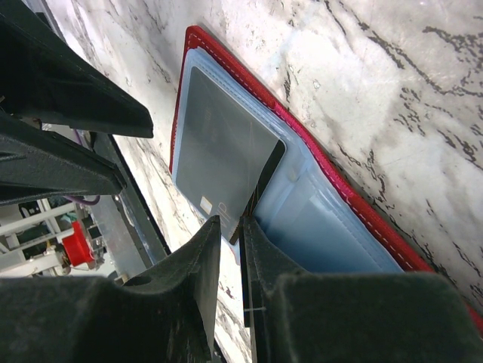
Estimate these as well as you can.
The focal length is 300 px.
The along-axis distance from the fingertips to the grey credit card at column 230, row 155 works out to 1.5 centimeters.
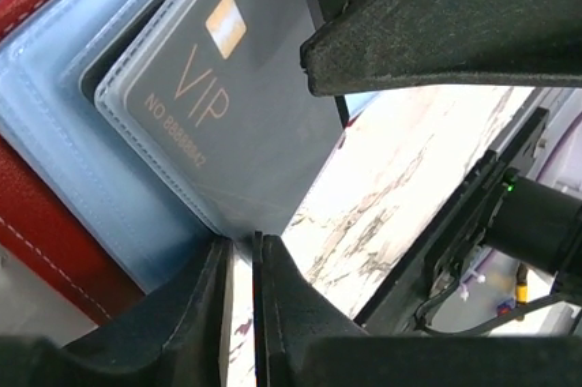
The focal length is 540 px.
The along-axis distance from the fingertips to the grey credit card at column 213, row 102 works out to 0.5 centimeters.
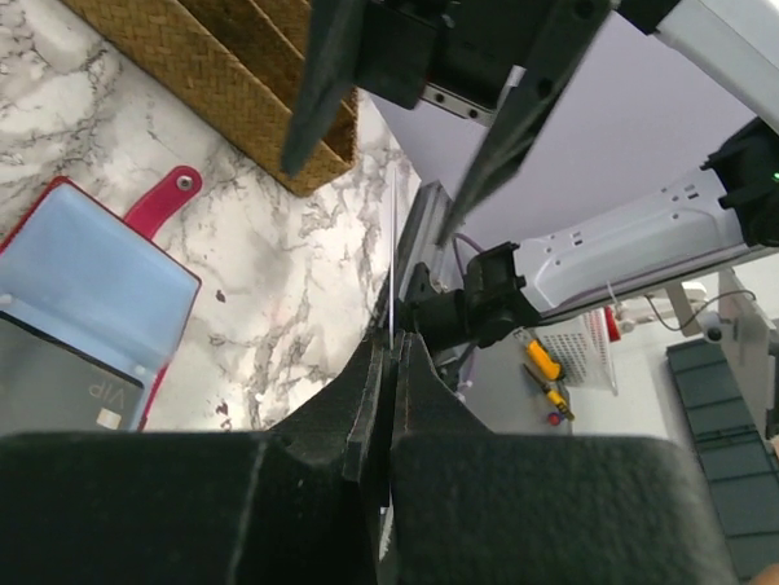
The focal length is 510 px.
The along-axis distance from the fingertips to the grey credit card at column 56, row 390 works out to 3.2 centimeters.
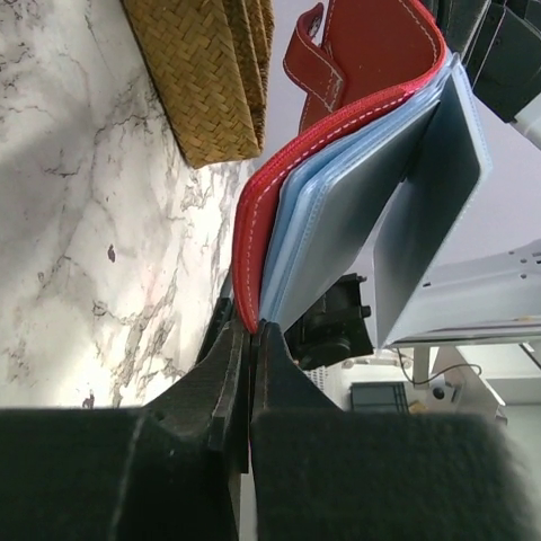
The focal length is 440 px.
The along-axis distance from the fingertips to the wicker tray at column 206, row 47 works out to 21.7 centimeters.
